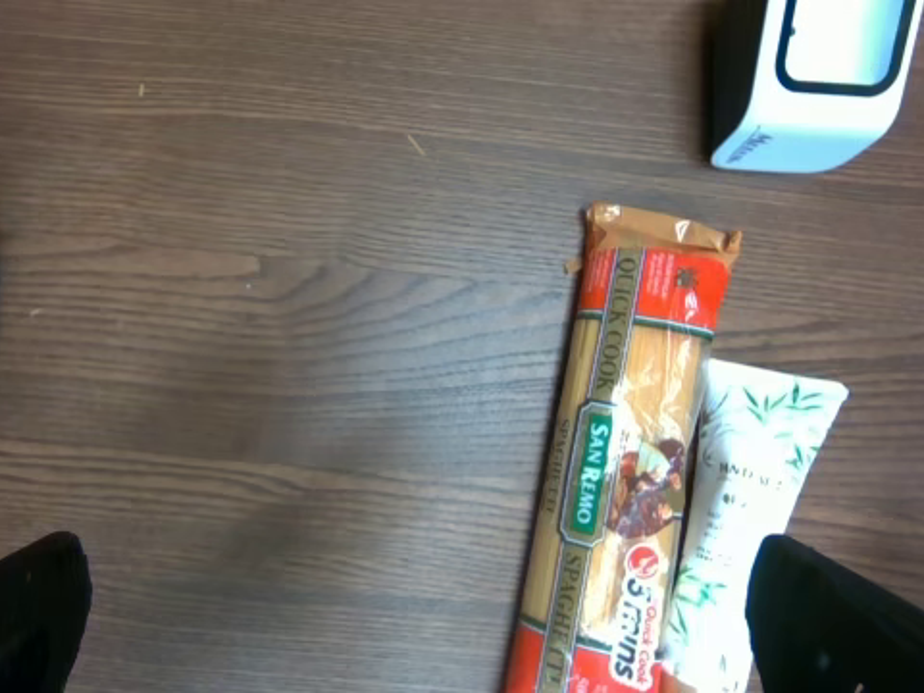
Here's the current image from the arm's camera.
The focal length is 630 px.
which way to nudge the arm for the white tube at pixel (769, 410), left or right right
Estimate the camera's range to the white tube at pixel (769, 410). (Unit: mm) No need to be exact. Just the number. 361
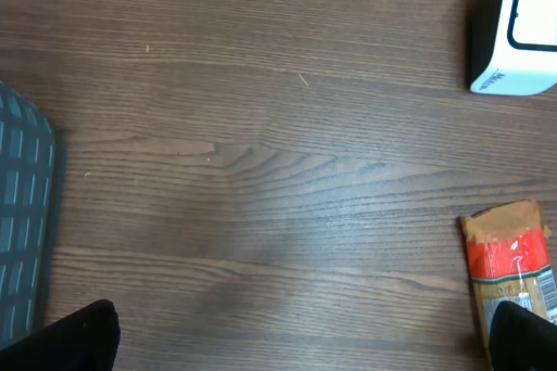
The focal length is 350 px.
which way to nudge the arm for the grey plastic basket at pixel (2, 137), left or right left
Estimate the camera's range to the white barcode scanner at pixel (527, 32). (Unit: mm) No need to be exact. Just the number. 345
